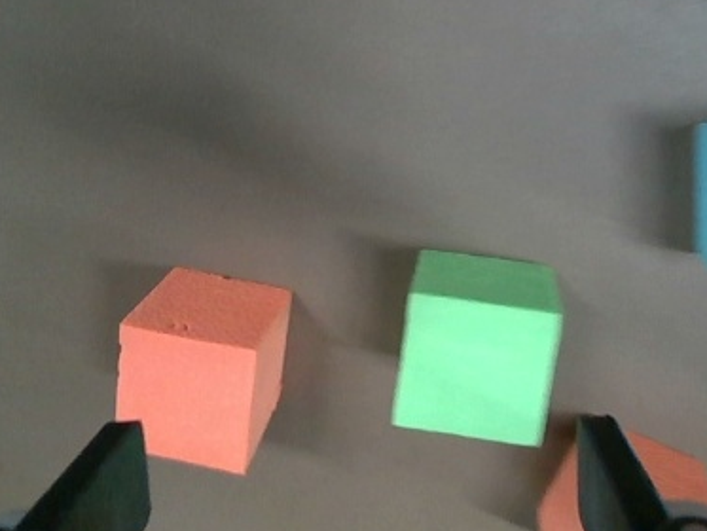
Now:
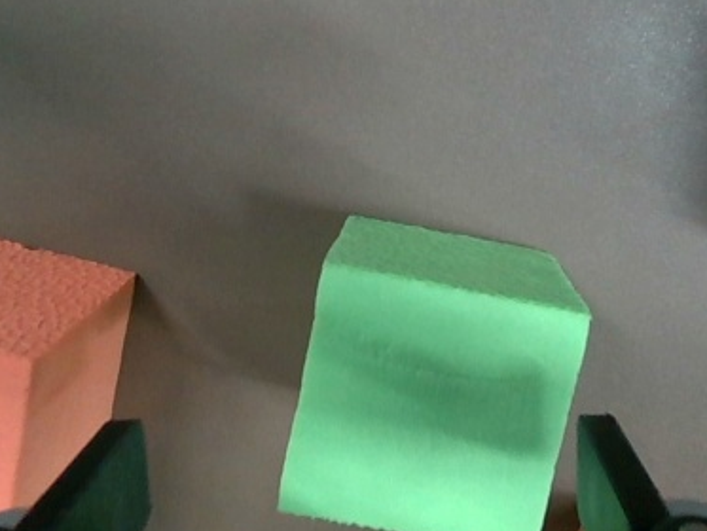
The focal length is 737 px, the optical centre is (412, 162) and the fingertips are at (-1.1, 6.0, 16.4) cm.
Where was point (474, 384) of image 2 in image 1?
[500, 355]
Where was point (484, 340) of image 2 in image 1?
[503, 331]
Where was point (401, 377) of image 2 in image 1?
[458, 352]
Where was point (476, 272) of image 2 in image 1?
[499, 289]
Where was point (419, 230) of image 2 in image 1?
[465, 257]
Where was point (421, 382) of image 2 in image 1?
[469, 355]
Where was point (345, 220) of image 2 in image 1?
[419, 255]
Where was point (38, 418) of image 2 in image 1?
[258, 383]
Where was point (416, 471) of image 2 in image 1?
[469, 403]
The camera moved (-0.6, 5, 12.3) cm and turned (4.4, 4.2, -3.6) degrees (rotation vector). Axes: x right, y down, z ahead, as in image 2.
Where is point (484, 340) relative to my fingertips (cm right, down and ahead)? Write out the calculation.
Match in image 1: (503, 331)
Lens distortion: small
Corrected for the turn = (503, 331) rotated by (-4.4, -4.2, 3.6) degrees = (437, 394)
Disparity in y = 394 − 340 = 54 px
Pixels from centre = 394 − 162 = 232 px
Depth = (focal length × move down − pixels from centre × move ahead) ÷ disparity = (737 × 5 − 232 × 12.3) ÷ 54 = (3685 − 2853.6) ÷ 54 = 831.4 ÷ 54 = 15.4 cm
Right of the camera = (x − centre x) × depth ÷ focal length = (484 − 412) × 15.4 ÷ 737 = 1.5 cm
Down from the camera = (y − centre y) × depth ÷ focal length = (340 − 162) × 15.4 ÷ 737 = 3.7 cm
From the fingertips = (right, down, depth) − fingertips = (1.5, 3.7, 15.4) − (-1.1, 6.0, 16.4) = (2.6, -2.3, -1.0) cm
Is that point where the fingertips would close? no
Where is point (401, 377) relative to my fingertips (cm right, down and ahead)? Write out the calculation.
Match in image 1: (458, 352)
Lens distortion: small
Corrected for the turn = (458, 352) rotated by (-4.4, -4.2, 3.6) degrees = (390, 414)
Disparity in y = 414 − 377 = 37 px
Pixels from centre = 414 − 162 = 252 px
Depth = (focal length × move down − pixels from centre × move ahead) ÷ disparity = (737 × 5 − 252 × 12.3) ÷ 37 = (3685 − 3099.6) ÷ 37 = 585.4 ÷ 37 = 15.8 cm
Right of the camera = (x − centre x) × depth ÷ focal length = (401 − 412) × 15.8 ÷ 737 = -0.2 cm
Down from the camera = (y − centre y) × depth ÷ focal length = (377 − 162) × 15.8 ÷ 737 = 4.6 cm
From the fingertips = (right, down, depth) − fingertips = (-0.2, 4.6, 15.8) − (-1.1, 6.0, 16.4) = (0.9, -1.4, -0.6) cm
Is that point where the fingertips would close? maybe
